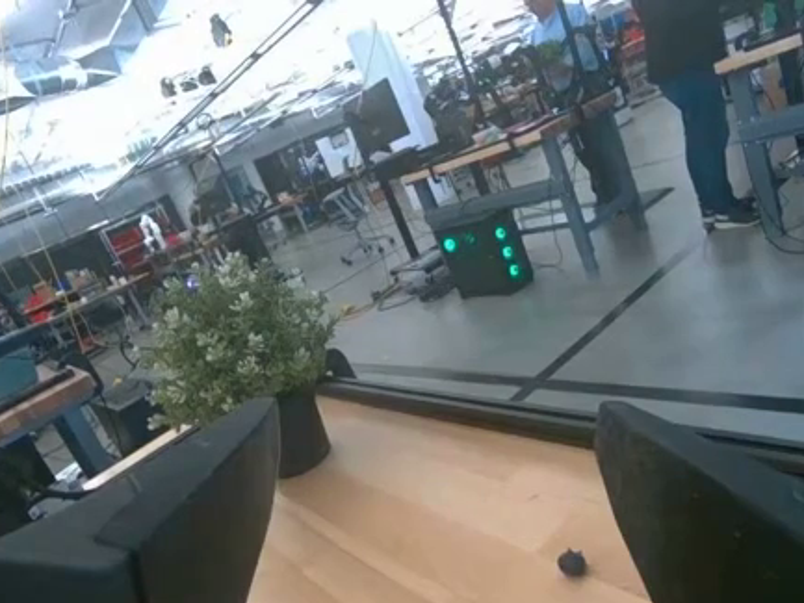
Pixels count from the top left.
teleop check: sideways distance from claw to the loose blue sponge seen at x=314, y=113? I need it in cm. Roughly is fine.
loose blue sponge not found

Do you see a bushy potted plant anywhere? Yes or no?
yes

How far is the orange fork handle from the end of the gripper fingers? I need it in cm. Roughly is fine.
not in this picture

